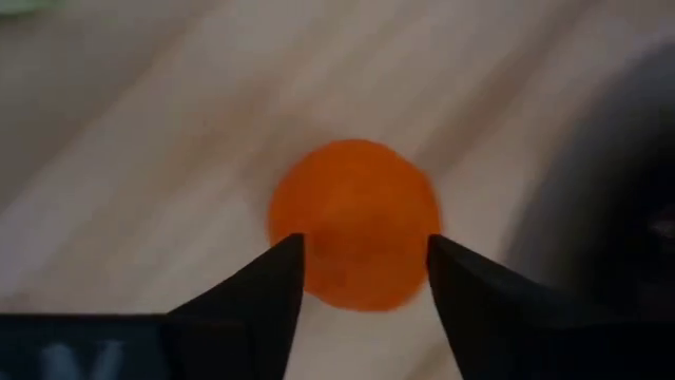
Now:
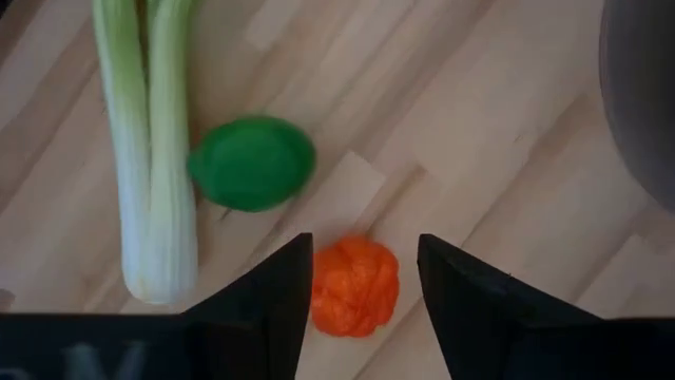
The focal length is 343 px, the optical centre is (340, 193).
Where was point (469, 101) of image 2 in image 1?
[356, 341]
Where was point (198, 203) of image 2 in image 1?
out of view
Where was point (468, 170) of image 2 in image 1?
out of view
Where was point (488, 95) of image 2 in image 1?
[380, 331]
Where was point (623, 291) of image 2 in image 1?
out of view
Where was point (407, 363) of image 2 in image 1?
out of view
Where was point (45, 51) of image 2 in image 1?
out of view
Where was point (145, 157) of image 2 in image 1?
out of view
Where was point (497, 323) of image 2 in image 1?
on the gripper
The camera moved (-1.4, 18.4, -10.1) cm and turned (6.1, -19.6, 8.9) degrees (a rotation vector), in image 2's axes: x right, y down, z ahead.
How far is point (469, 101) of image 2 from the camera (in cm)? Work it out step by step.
In image 1: (356, 341)
Lens distortion: small
Corrected for the turn = (356, 341) rotated by (-6.1, 19.6, -8.9) degrees = (515, 389)
Parallax in y = 389 - 101 = 288 px
Pixels from centre = 389 - 193 = 196 px
Depth = (focal length × move down - pixels from centre × move ahead) / parallax = (343 × 18.4 - 196 × (-10.1)) / 288 = (6311.2 - (-1979.6)) / 288 = 8290.8 / 288 = 28.8 cm
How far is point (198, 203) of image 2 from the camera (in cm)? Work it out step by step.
In image 1: out of view, so can't triangulate
Estimated depth ≈ 27.3 cm
